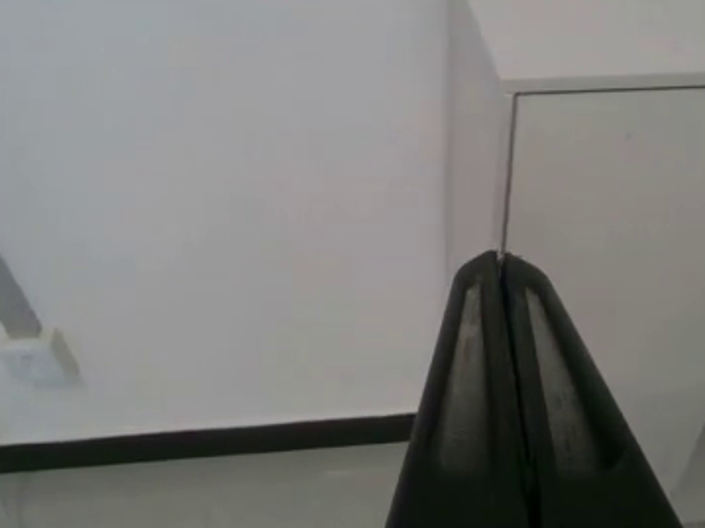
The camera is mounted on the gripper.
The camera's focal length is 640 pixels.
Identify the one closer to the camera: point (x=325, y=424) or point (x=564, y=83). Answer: point (x=564, y=83)
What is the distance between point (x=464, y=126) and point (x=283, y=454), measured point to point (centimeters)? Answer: roughly 82cm
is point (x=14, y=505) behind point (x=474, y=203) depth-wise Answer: yes
